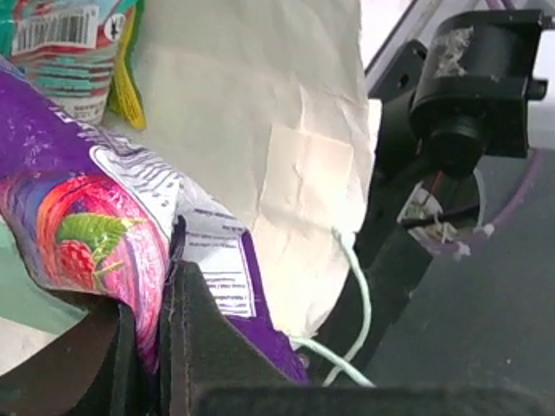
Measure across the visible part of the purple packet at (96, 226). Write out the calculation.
Actual size ≈ 3.4 cm
Edges: (48, 289), (153, 154)
Size in pixels = √((153 − 48)² + (289 − 154)²) = 171 px
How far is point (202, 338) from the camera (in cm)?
9.5
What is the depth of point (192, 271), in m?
0.135
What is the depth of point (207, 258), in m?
0.152
